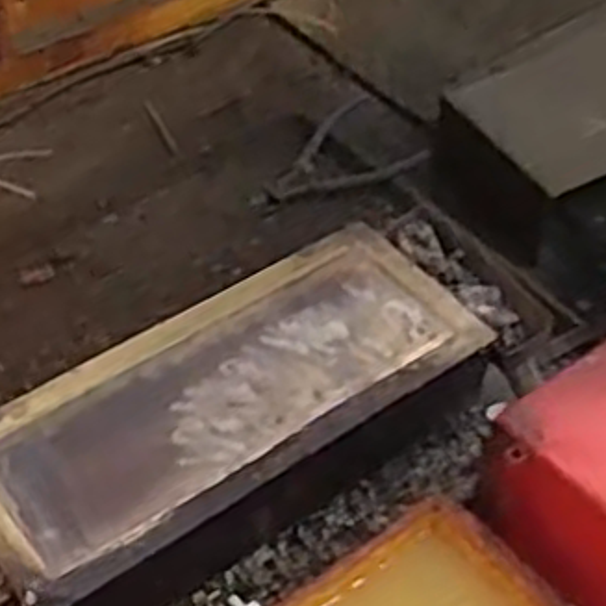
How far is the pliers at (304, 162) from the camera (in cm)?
93.4
